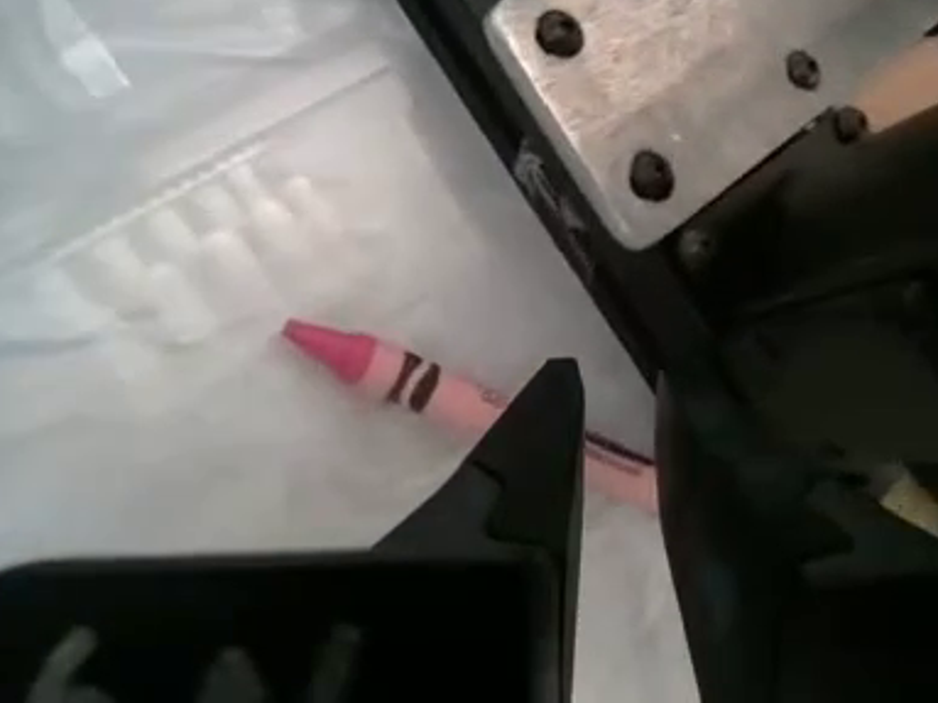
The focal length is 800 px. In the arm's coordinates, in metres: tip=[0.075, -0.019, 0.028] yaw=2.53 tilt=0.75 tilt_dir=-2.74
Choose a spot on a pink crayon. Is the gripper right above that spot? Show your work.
Pink crayon: at (385, 371)
Going straight down, the gripper lands at: (505, 418)
Gap right in the image ≈ -0.025 m
Gap up in the image ≈ 0.007 m
Image right, in the arm's axes = (cos(yaw), sin(yaw)) = (cos(2.53), sin(2.53)) = (-0.819, 0.574)
Image up, in the arm's axes = (-sin(yaw), cos(yaw)) = (-0.574, -0.819)
Move = gap right · image right + gap up · image up = -0.025 · (-0.819, 0.574) + 0.007 · (-0.574, -0.819) = (0.016, -0.020) m
Target = tip + move = (0.075, -0.019) + (0.016, -0.020) = (0.091, -0.039) m
Length of the move = √(0.016² + (-0.020)²) = 0.026 m
Lined up (within 0.02 m)? 0.026 ≥ 0.02, so no
